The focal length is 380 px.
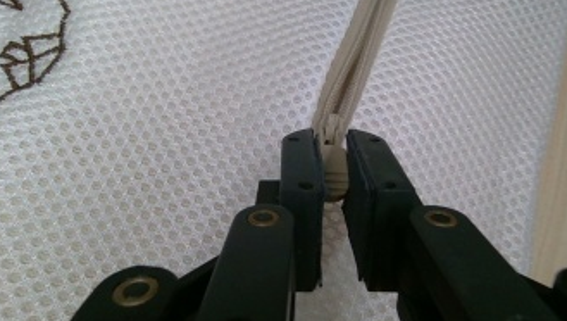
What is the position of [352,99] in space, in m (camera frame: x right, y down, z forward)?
(0.023, -0.020, 0.124)

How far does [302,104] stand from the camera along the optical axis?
0.13 m

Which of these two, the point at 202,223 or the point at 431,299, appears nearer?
the point at 431,299

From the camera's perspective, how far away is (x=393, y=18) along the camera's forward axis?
15.1 cm

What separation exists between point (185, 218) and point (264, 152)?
32mm

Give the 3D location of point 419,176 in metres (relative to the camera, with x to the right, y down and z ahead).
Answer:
(0.048, 0.006, 0.130)

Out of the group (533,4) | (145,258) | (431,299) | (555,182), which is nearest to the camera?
(431,299)

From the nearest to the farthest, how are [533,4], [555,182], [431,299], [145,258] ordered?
1. [431,299]
2. [145,258]
3. [555,182]
4. [533,4]

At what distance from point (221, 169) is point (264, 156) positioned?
0.57 inches

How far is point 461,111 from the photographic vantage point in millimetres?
142

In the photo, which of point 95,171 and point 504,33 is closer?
point 95,171

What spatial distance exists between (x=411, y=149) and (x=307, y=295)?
6.3 cm

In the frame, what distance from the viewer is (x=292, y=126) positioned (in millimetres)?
118

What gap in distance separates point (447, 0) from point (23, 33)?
16.7cm

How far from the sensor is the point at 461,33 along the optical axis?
0.502 ft

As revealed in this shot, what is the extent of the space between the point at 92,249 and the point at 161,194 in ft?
0.09

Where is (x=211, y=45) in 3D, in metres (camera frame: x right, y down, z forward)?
(-0.027, -0.042, 0.140)

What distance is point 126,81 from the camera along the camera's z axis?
0.446 feet

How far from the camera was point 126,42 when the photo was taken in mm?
141

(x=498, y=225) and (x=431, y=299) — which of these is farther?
(x=498, y=225)

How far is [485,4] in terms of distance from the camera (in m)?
0.16

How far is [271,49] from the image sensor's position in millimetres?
145
